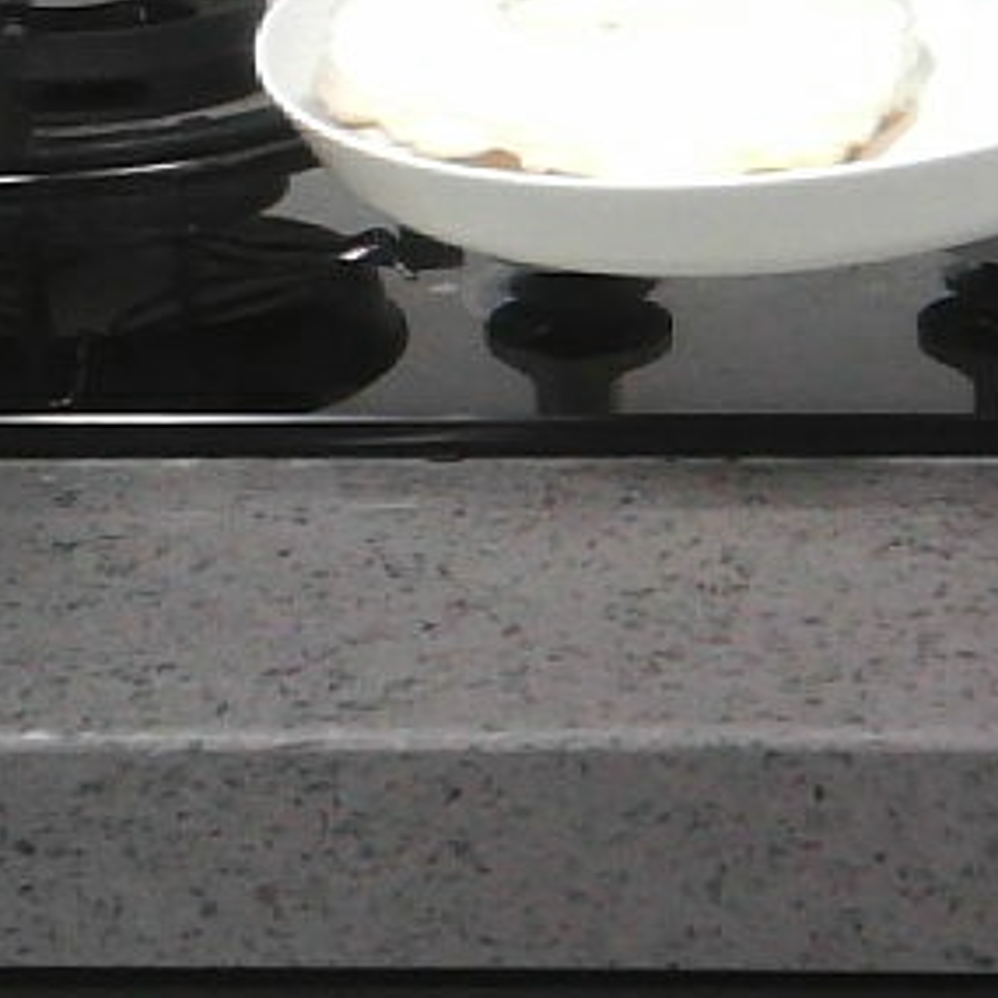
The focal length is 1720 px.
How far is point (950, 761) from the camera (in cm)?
23.3
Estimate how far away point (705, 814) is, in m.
0.237
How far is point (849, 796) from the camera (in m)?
0.235
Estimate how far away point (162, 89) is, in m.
0.488
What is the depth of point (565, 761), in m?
0.234
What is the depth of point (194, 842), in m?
0.240
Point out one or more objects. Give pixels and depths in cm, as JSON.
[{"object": "white round plate", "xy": [740, 47], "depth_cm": 56.1}, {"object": "white fried egg", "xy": [572, 57], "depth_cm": 53.5}, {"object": "black glass gas cooktop", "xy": [71, 197], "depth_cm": 45.0}]
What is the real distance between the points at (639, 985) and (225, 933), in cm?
7.1
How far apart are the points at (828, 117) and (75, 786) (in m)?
0.149
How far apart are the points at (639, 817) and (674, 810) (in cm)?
0.5
